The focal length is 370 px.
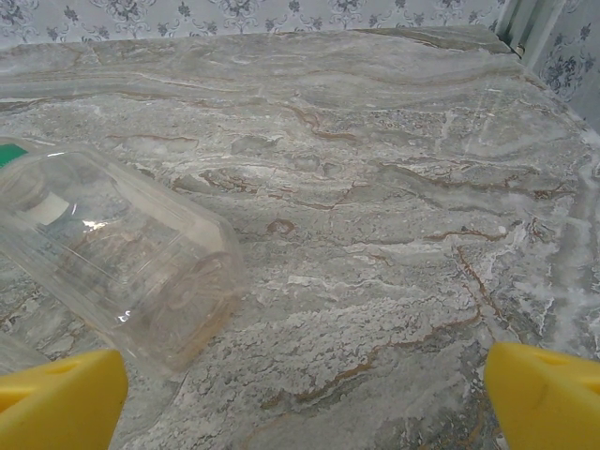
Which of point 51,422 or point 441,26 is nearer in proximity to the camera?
point 51,422

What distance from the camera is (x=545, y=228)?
20.4 cm

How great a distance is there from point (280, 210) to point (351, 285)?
0.205ft

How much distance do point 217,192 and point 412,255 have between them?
0.395ft

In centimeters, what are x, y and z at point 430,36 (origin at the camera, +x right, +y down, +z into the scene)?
(13.2, -19.3, 37.1)

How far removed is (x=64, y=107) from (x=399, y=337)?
0.300 m

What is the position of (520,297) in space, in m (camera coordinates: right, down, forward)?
(0.106, 0.035, 0.176)

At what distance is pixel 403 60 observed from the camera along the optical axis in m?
0.335

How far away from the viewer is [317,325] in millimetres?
167

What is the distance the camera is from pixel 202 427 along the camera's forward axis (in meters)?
0.140

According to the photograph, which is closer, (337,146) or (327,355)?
(327,355)

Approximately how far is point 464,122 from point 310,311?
0.193 metres

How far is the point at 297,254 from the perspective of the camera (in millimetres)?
194

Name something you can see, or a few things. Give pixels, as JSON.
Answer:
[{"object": "clear bottle", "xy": [117, 258]}]

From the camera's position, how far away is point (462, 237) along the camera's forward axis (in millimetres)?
200

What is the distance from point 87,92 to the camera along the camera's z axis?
0.990 ft

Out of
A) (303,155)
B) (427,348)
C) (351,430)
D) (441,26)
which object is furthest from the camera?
(441,26)

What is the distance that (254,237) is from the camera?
0.201 meters
